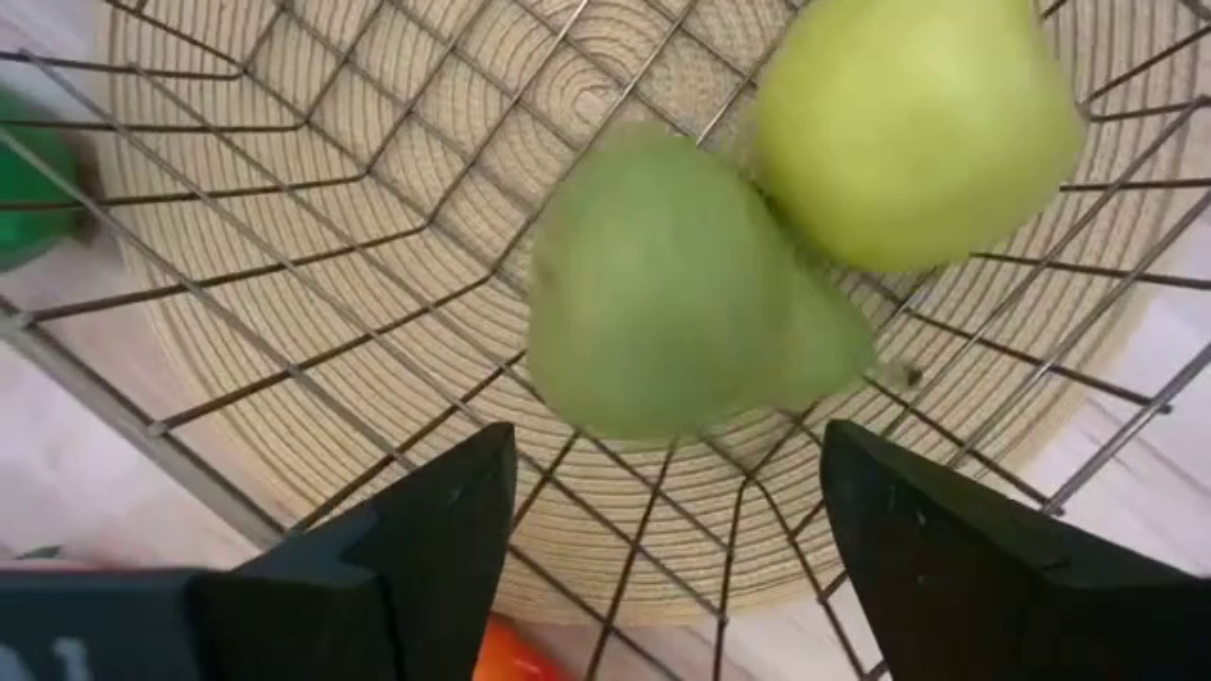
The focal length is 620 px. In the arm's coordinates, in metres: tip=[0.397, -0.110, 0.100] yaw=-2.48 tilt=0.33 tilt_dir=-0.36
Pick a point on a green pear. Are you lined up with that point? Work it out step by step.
Green pear: at (674, 294)
Going straight down, the gripper lands at: (693, 376)
Gap right in the image ≈ -0.001 m
Gap up in the image ≈ 0.027 m
Image right, in the arm's axes = (cos(yaw), sin(yaw)) = (cos(-2.48), sin(-2.48)) = (-0.789, -0.614)
Image up, in the arm's axes = (-sin(yaw), cos(yaw)) = (0.614, -0.789)
Move = gap right · image right + gap up · image up = -0.001 · (-0.789, -0.614) + 0.027 · (0.614, -0.789) = (0.017, -0.021) m
Goal = tip + move = (0.397, -0.110) + (0.017, -0.021) = (0.414, -0.131) m
Length of the move = √(0.017² + (-0.021)²) = 0.027 m
Lined up (within 0.02 m)? 0.027 ≥ 0.02, so no
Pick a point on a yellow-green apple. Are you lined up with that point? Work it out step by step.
Yellow-green apple: at (912, 123)
Going straight down, the gripper lands at: (693, 376)
Gap right in the image ≈ 0.047 m
Gap up in the image ≈ 0.061 m
Image right, in the arm's axes = (cos(yaw), sin(yaw)) = (cos(-2.48), sin(-2.48)) = (-0.789, -0.614)
Image up, in the arm's axes = (-sin(yaw), cos(yaw)) = (0.614, -0.789)
Move = gap right · image right + gap up · image up = 0.047 · (-0.789, -0.614) + 0.061 · (0.614, -0.789) = (0.000, -0.077) m
Goal = tip + move = (0.397, -0.110) + (0.000, -0.077) = (0.397, -0.187) m
Length of the move = √(0.000² + (-0.077)²) = 0.077 m
Lined up (within 0.02 m)? 0.077 ≥ 0.02, so no
